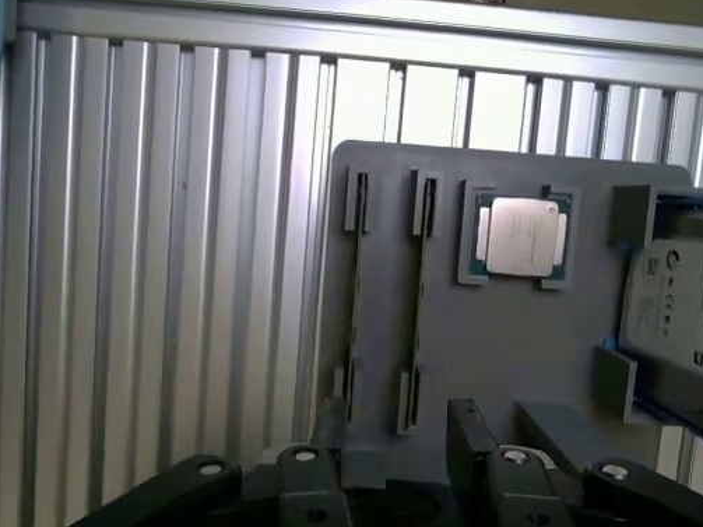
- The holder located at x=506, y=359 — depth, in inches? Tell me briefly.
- The estimated depth of the holder located at x=506, y=359 from the camera is 12.6 inches.
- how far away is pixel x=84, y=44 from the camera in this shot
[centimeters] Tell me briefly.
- From the viewpoint of this photo, pixel x=84, y=44 is 30.9 centimeters away.
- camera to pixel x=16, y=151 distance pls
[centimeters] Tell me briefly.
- The distance between the lens and pixel x=16, y=151 is 31.3 centimeters.
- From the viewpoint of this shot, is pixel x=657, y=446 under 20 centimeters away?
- no
